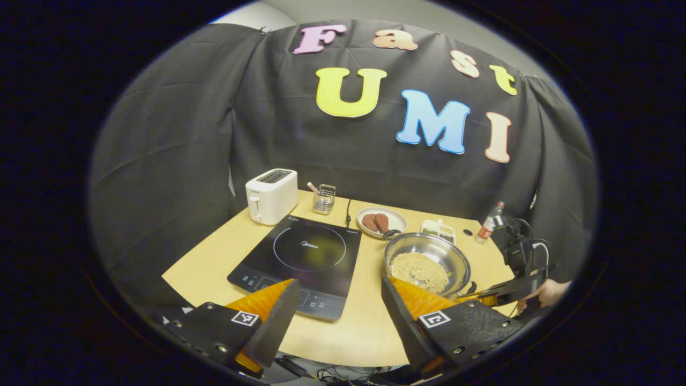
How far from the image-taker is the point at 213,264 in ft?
1.209

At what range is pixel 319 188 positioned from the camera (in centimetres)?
74.4

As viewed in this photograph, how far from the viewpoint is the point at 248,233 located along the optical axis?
53.1 centimetres

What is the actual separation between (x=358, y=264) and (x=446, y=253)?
324mm

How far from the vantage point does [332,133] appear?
0.731 meters

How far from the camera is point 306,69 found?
1.967ft

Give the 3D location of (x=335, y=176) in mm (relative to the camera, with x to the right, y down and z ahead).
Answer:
(-34, -111, 819)

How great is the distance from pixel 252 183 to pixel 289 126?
39.6 cm

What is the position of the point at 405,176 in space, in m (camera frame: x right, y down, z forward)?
(0.302, -0.109, 0.767)

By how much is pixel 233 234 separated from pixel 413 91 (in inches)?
39.21

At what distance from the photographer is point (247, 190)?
1.742ft

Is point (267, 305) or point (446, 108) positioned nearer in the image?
point (267, 305)

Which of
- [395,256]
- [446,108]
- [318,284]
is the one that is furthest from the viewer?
[446,108]

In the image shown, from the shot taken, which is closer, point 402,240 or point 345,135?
point 402,240

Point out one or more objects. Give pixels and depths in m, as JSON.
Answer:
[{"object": "pot", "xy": [412, 243], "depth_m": 0.541}, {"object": "cooktop", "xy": [300, 257], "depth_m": 0.430}]

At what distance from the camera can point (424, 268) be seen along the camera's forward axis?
0.467 m

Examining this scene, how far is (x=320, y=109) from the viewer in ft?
2.253

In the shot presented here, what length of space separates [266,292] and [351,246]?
0.407 m
